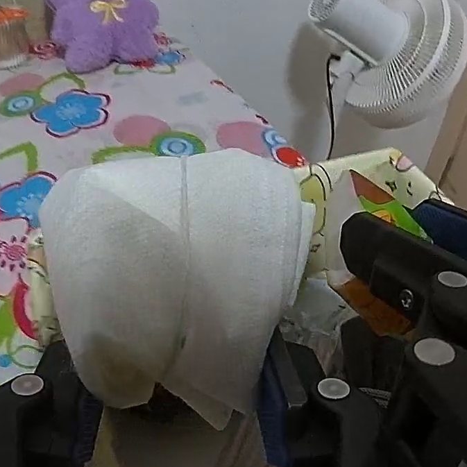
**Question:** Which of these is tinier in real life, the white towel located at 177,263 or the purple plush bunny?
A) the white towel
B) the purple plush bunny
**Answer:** A) the white towel

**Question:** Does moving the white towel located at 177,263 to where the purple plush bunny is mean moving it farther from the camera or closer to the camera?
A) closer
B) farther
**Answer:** B) farther

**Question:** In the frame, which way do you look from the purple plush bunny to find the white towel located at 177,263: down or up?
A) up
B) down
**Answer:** B) down

